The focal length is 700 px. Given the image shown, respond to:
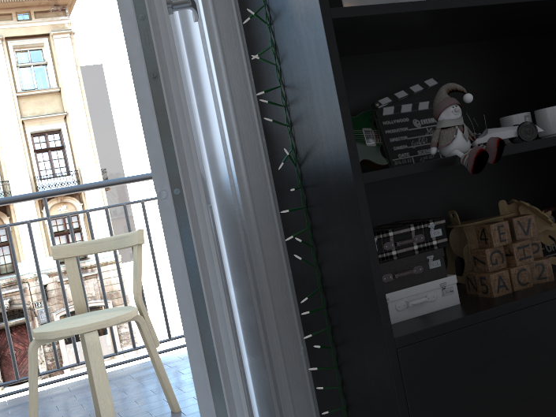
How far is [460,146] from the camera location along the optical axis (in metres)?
1.35

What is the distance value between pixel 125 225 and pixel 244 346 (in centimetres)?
4356

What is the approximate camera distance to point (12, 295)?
22.1 m

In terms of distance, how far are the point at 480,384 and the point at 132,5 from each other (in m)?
0.93

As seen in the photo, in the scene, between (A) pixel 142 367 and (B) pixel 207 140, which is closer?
(B) pixel 207 140

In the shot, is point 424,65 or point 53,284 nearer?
point 424,65

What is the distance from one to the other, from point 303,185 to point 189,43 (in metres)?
0.47

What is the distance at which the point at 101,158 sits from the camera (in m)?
43.8

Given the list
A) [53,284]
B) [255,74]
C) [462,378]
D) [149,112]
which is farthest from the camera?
[53,284]

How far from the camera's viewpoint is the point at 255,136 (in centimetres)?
157

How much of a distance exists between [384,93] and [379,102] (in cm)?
10

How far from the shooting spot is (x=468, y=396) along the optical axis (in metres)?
1.32

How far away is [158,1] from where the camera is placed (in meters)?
1.08

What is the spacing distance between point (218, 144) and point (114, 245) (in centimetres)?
128

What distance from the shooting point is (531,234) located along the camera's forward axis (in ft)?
4.99

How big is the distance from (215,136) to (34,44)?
23470 mm

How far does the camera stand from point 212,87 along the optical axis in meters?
1.57

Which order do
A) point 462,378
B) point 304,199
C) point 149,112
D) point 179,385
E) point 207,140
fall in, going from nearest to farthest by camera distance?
point 149,112
point 462,378
point 304,199
point 207,140
point 179,385

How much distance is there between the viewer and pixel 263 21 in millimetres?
1426

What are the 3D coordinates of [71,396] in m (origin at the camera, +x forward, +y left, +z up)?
(3.25, 0.97, -0.88)

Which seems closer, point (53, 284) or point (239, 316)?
point (239, 316)

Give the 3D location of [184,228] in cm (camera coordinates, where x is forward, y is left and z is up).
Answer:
(108, 14, -3)

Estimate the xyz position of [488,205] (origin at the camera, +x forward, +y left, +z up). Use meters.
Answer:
(1.80, -0.54, 0.01)
